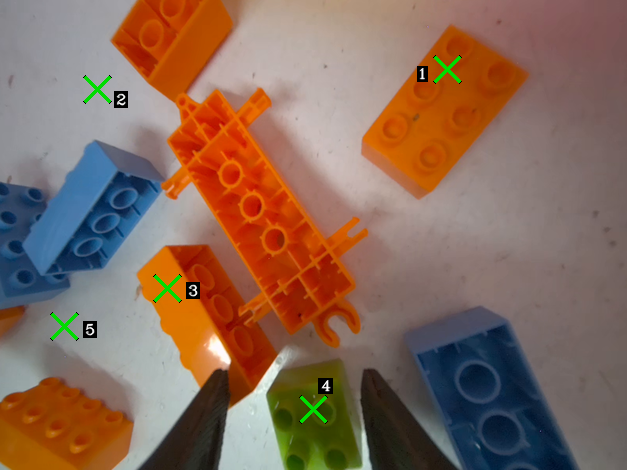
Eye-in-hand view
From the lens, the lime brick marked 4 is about 10.1 cm away.
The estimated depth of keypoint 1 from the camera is 9.8 cm.
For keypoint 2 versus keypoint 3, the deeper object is keypoint 2.
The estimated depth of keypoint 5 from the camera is 14.8 cm.
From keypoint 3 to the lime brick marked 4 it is 7.3 cm.
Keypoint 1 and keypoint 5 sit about 23.2 cm from each other.
